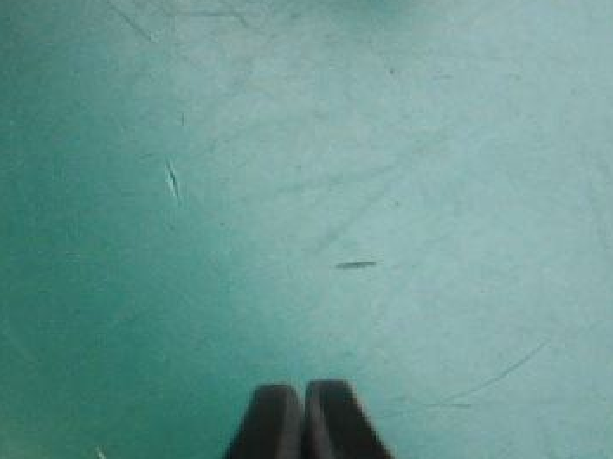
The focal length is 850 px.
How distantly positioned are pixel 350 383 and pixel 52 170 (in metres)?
0.093

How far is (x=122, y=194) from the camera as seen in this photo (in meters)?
0.218

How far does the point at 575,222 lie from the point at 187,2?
0.116 metres

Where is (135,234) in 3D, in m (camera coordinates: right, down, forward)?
(-0.043, 0.001, 0.215)

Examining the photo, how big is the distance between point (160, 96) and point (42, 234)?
0.154 feet

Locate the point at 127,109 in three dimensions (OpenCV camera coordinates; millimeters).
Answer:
(-47, -31, 223)

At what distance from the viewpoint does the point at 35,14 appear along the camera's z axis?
23.1 centimetres

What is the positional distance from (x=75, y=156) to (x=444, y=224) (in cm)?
9.6

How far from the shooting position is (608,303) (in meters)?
0.207

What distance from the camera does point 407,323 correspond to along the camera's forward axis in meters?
0.208

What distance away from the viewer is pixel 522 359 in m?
0.205

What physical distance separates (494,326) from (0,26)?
151 mm

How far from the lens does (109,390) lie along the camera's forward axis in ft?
0.677

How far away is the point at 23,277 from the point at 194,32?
0.256 feet

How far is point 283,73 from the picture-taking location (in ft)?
0.736

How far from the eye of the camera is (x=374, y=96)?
0.222 metres

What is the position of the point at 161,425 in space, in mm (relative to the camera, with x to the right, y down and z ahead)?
(-34, 47, 204)

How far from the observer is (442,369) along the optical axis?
0.672ft
